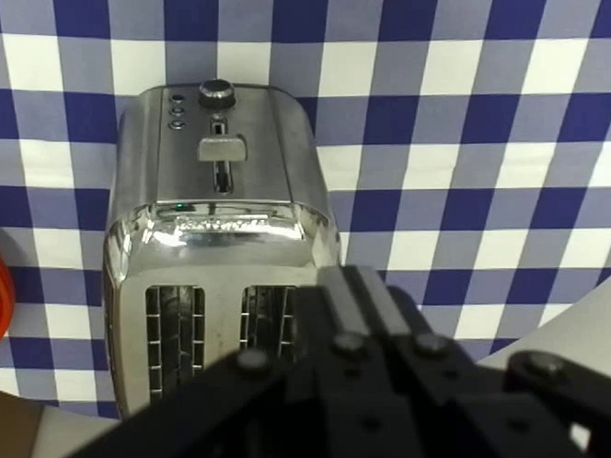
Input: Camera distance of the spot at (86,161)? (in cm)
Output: 55 cm
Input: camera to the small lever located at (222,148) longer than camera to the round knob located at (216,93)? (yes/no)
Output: No
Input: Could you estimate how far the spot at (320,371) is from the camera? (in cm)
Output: 12 cm
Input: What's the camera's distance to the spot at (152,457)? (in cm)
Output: 9 cm
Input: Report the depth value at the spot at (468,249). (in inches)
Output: 25 in
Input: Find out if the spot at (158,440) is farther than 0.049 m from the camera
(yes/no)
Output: Yes
